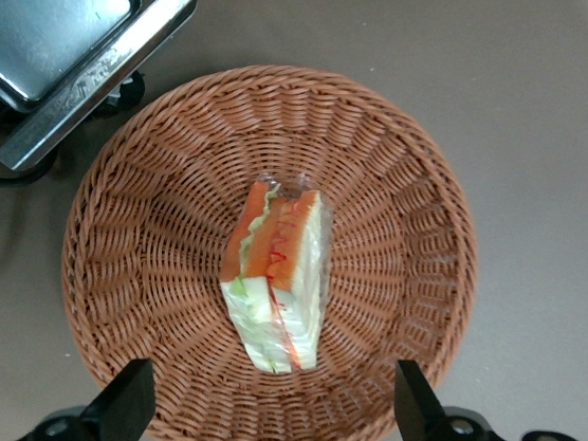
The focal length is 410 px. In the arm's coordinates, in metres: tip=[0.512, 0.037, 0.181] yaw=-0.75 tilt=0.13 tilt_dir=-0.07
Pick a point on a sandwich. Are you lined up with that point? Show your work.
Sandwich: pixel (275, 278)
Going straight down, the gripper lands at: (273, 319)
Offset right in the image ≈ 0.001 m
Offset up in the image ≈ 0.027 m
Image right, in the arm's axes = (cos(yaw), sin(yaw)) = (cos(-0.75), sin(-0.75)) = (0.732, -0.682)
Image up, in the arm's axes = (-sin(yaw), cos(yaw)) = (0.682, 0.732)
Move = offset right × image right + offset up × image up = 0.001 × (0.732, -0.682) + 0.027 × (0.682, 0.732) = (0.019, 0.019) m
Goal = tip + move = (0.512, 0.037) + (0.019, 0.019) = (0.531, 0.056) m
Length of the move = √(0.019² + 0.019²) = 0.027 m
Lined up (within 0.02 m)? 0.027 ≥ 0.02, so no
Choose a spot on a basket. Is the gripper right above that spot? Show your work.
Basket: pixel (433, 188)
Going straight down, the gripper lands at: (273, 319)
Offset right in the image ≈ 0.118 m
Offset up in the image ≈ 0.074 m
Image right, in the arm's axes = (cos(yaw), sin(yaw)) = (cos(-0.75), sin(-0.75)) = (0.732, -0.682)
Image up, in the arm's axes = (-sin(yaw), cos(yaw)) = (0.682, 0.732)
Move = offset right × image right + offset up × image up = 0.118 × (0.732, -0.682) + 0.074 × (0.682, 0.732) = (0.137, -0.026) m
Goal = tip + move = (0.512, 0.037) + (0.137, -0.026) = (0.649, 0.011) m
Length of the move = √(0.137² + (-0.026)²) = 0.139 m
Lined up (within 0.02 m)? 0.139 ≥ 0.02, so no
